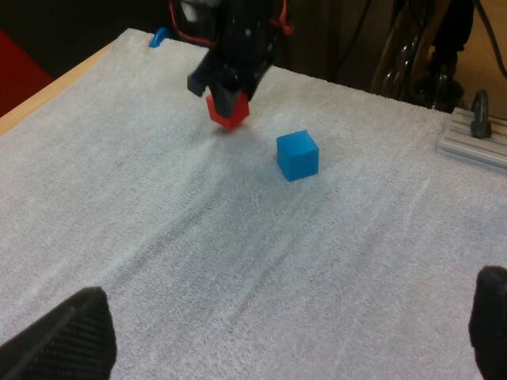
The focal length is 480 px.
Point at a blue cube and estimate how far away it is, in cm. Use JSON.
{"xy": [299, 155], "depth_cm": 56.5}
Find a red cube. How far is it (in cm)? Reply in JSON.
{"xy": [241, 108], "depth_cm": 63.1}
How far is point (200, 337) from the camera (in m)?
0.45
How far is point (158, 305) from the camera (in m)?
0.48
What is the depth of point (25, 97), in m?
1.07
